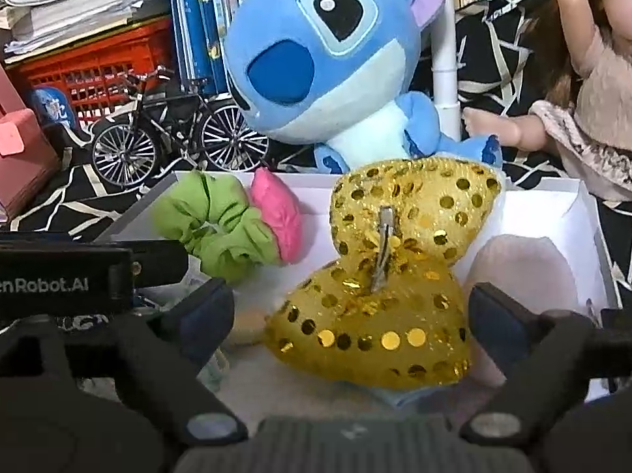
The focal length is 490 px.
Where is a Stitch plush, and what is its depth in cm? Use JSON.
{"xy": [323, 43], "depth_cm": 28.5}
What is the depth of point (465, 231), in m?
0.191
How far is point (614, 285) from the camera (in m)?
0.199
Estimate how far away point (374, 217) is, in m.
0.201
